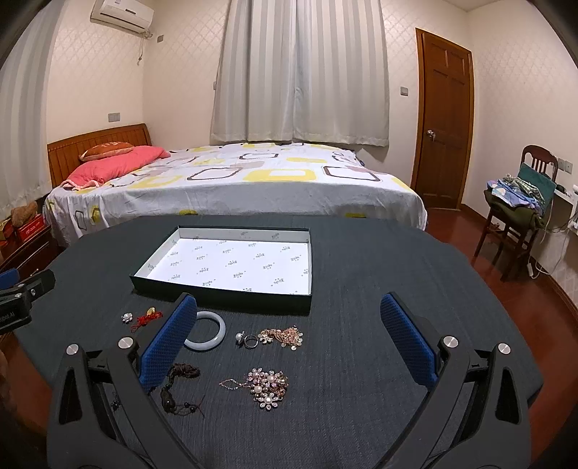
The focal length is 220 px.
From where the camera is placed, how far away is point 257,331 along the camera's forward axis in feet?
0.938

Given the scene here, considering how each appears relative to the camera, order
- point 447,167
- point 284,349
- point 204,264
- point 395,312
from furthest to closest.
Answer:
point 447,167 → point 204,264 → point 284,349 → point 395,312

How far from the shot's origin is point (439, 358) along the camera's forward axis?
0.053 m

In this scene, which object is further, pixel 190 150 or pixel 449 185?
pixel 449 185

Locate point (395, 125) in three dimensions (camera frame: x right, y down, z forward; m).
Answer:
(1.038, -1.042, 1.801)

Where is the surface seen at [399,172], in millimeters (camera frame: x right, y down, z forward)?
(1136, -615, 2024)

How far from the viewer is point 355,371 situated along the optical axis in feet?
0.733

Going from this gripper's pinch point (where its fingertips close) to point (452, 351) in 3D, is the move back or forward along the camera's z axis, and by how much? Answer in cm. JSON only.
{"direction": "back", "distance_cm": 7.7}

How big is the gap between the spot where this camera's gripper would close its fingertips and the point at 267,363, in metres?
0.170

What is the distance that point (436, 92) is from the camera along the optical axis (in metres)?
1.543

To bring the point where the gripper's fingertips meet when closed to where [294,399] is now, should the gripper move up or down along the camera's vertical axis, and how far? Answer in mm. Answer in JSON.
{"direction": "down", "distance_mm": 149}

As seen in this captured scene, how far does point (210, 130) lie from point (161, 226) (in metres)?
1.690

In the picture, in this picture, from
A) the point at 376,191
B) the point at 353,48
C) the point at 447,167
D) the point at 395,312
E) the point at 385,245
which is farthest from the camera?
the point at 447,167

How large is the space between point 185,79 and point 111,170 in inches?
52.54

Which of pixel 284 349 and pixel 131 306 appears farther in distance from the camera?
pixel 131 306

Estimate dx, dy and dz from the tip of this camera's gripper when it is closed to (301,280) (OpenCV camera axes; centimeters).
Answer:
(2.1, 4.9, 25.3)

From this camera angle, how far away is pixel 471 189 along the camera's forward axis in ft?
6.302

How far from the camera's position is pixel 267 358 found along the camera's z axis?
0.246 meters

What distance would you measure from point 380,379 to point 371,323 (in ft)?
0.310

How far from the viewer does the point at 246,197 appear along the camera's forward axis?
2.327 ft

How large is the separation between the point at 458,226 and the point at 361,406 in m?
2.271

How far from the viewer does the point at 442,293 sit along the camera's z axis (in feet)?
1.083

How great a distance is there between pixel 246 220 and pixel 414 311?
51.4 cm

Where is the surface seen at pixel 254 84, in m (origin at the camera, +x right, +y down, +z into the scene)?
(-0.305, -1.305, 1.642)

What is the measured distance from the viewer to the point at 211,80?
1.700m

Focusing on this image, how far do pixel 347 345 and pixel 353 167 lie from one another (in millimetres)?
899

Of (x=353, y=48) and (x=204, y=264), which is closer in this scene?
(x=204, y=264)
